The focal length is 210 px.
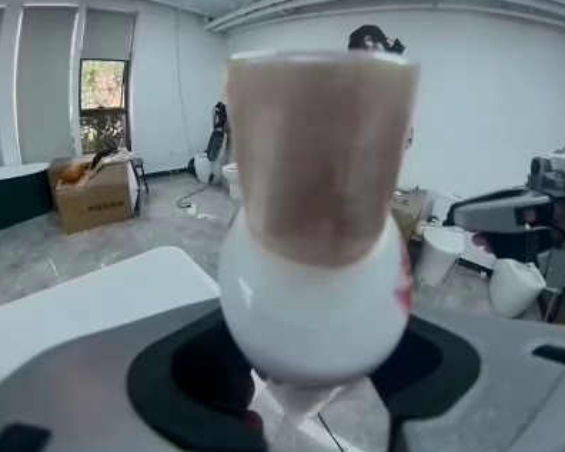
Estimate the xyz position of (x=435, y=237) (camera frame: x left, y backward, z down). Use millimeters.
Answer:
(-1280, -1560, 133)

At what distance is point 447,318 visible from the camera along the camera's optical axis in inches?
52.62

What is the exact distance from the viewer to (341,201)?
0.192ft

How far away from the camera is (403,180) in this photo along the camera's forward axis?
79.68 inches

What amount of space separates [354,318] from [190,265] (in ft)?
3.104

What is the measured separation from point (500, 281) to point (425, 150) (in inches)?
56.84

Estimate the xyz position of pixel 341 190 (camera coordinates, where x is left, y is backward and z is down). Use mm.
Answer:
(-16, -57, -10)

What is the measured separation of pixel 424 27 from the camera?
1.284 metres

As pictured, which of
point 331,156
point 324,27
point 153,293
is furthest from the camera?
point 324,27

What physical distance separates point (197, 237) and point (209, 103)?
2.666m

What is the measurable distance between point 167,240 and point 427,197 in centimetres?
258.3

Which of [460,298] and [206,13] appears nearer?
[460,298]

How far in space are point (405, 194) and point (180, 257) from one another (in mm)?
1808

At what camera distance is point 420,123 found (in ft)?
5.605

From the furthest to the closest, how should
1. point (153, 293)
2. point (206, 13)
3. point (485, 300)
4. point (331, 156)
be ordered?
point (206, 13), point (485, 300), point (153, 293), point (331, 156)

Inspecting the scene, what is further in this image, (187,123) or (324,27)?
(187,123)

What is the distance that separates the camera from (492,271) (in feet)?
5.464

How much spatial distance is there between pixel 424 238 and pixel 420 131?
1.073 m

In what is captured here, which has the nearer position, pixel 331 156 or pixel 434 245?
pixel 331 156

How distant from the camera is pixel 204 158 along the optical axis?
2999mm

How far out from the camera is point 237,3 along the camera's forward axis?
215.1 cm

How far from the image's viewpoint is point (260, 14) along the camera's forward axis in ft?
6.802

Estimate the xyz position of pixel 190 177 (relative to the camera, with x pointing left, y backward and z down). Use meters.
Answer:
(1.546, -3.425, -0.774)
